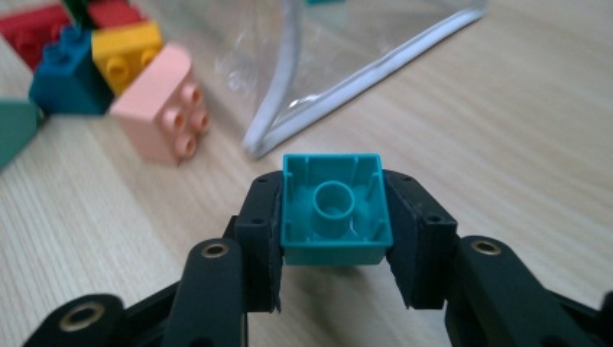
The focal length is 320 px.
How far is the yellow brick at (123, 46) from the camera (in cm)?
16.0
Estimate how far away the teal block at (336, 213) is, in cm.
9.3
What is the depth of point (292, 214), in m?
0.095
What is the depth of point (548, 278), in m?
0.120
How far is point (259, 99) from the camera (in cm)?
17.5
